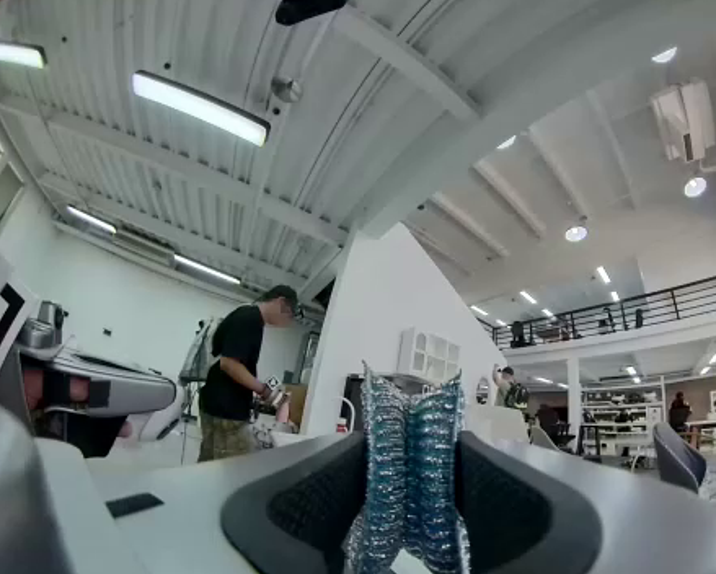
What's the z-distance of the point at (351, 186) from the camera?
224 cm.
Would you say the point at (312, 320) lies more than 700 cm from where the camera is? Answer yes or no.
No.
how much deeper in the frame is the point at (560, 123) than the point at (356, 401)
98 cm.
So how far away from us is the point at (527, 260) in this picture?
519 cm.
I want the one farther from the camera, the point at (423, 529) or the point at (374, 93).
The point at (374, 93).
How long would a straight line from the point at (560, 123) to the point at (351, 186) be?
366 cm.
